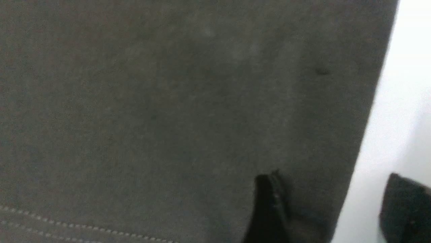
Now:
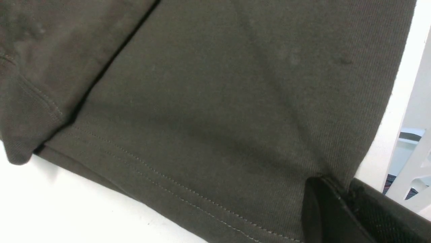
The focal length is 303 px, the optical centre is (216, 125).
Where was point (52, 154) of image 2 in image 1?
out of view
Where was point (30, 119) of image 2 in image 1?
out of view
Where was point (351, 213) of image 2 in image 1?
on the gripper
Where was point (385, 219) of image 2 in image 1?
on the gripper
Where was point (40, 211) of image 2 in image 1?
out of view
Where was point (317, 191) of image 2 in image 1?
on the gripper
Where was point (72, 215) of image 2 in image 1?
out of view
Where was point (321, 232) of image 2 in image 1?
on the gripper
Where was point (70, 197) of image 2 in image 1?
out of view
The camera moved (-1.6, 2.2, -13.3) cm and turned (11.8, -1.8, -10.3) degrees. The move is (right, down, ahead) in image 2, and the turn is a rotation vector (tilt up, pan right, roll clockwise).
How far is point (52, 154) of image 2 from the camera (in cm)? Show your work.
In image 1: out of view, so can't triangulate
Depth ≈ 23.3 cm
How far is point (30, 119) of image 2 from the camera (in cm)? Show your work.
In image 1: out of view, so can't triangulate
Depth ≈ 22.8 cm
